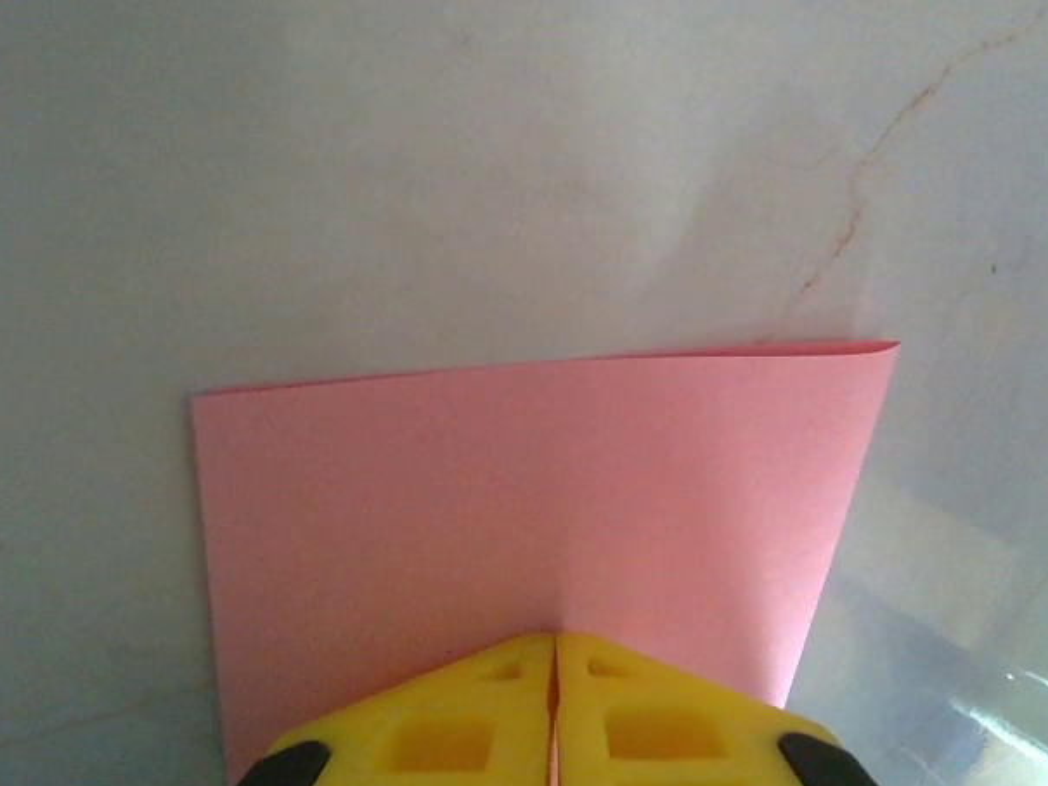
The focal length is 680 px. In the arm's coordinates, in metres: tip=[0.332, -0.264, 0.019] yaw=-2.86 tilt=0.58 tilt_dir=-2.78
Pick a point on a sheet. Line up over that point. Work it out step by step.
Sheet: pixel (524, 511)
Spot straight below the gripper: (550, 665)
Offset right in the picture ≈ -0.004 m
Offset up in the picture ≈ 0.027 m
Picture right, in the arm's axes = (cos(yaw), sin(yaw)) = (cos(-2.86), sin(-2.86)) = (-0.961, -0.278)
Picture up, in the arm's axes = (-sin(yaw), cos(yaw)) = (0.278, -0.961)
Move = offset right × picture right + offset up × picture up = -0.004 × (-0.961, -0.278) + 0.027 × (0.278, -0.961) = (0.011, -0.025) m
Target = tip + move = (0.332, -0.264) + (0.011, -0.025) = (0.343, -0.289) m
Length of the move = √(0.011² + (-0.025)²) = 0.027 m
Already lined up (within 0.02 m)? 0.027 ≥ 0.02, so no
